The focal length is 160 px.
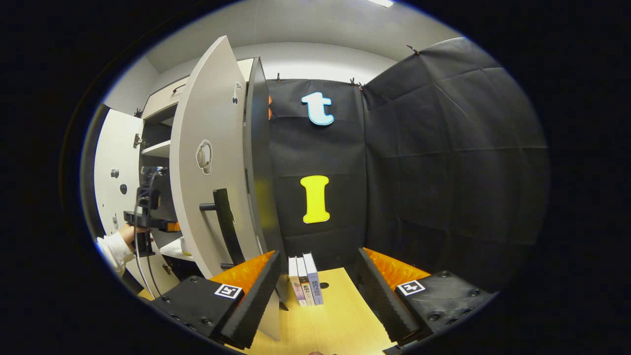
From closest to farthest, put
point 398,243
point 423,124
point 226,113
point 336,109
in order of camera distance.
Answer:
1. point 226,113
2. point 423,124
3. point 398,243
4. point 336,109

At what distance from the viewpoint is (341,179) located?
1012 mm

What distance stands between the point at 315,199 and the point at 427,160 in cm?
68.7

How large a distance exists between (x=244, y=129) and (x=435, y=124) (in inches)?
30.76

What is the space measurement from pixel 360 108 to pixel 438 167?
30.64 inches

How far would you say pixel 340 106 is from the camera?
1017 millimetres

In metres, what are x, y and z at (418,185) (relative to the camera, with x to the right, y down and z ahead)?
(0.513, 0.022, 0.675)

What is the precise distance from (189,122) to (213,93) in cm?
10.0

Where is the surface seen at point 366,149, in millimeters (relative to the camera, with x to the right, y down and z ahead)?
(355, -258, 1060)

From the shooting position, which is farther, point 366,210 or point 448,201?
point 366,210

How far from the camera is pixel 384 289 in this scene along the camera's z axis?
67 millimetres

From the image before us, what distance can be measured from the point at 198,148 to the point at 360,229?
109.9cm

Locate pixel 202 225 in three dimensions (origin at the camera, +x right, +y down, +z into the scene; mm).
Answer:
(-138, 61, 148)

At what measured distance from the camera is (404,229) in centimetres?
75.2

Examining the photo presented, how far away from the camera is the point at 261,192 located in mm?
438

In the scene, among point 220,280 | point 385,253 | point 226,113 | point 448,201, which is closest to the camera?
point 220,280

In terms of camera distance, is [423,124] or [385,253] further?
[385,253]

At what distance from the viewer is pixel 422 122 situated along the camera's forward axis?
61.5cm

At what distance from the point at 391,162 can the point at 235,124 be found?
83.1cm

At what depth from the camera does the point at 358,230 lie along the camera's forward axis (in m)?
1.050

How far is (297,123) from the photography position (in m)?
0.937

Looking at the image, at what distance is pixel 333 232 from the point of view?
1002 millimetres

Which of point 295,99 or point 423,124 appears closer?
point 423,124
